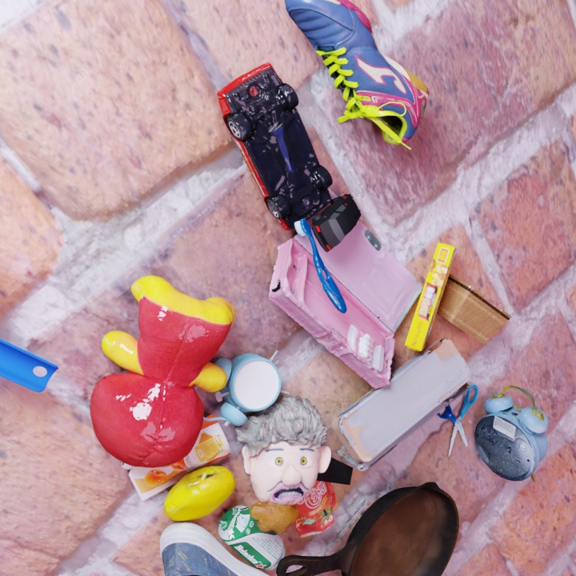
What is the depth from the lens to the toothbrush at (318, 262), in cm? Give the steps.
Edges: (299, 220), (342, 313)
Actual span across the view ≈ 12.4 cm
Apparent span = √((342 - 299)² + (313 - 220)²) = 102 px
Focal length ≈ 730 px
Distance from the camera = focal length · actual span / apparent span = 730 · 12.4 / 102 = 88.7 cm
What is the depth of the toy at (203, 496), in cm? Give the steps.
Edges: (164, 511), (234, 476)
Actual span across the view ≈ 9.8 cm
Apparent span = √((234 - 164)² + (511 - 476)²) = 78 px
Distance from the camera = focal length · actual span / apparent span = 730 · 9.8 / 78 = 91.7 cm
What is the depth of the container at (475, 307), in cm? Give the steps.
Edges: (444, 288), (502, 327)
Actual span across the view ≈ 10.5 cm
Apparent span = √((502 - 444)² + (327 - 288)²) = 70 px
Distance from the camera = focal length · actual span / apparent span = 730 · 10.5 / 70 = 109.5 cm
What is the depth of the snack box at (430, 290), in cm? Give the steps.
Edges: (448, 244), (412, 350)
Actual span across the view ≈ 15.9 cm
Apparent span = √((448 - 412)² + (350 - 244)²) = 112 px
Distance from the camera = focal length · actual span / apparent span = 730 · 15.9 / 112 = 103.6 cm
